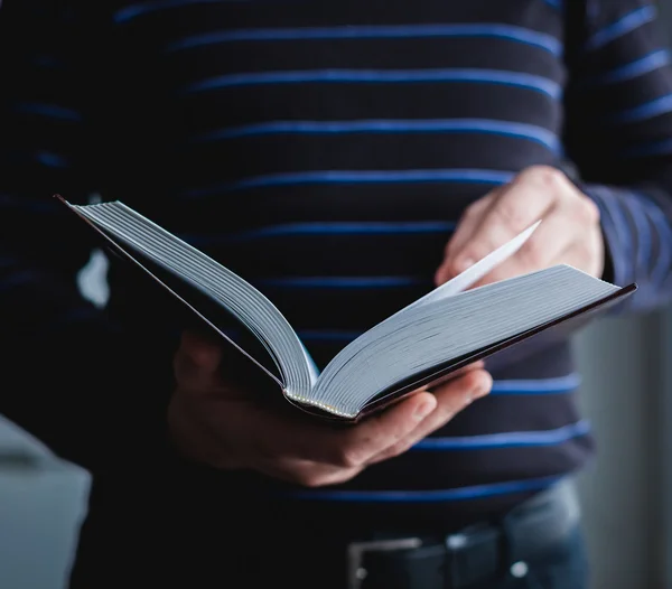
the open book at 384,344 length (inches): 11.4
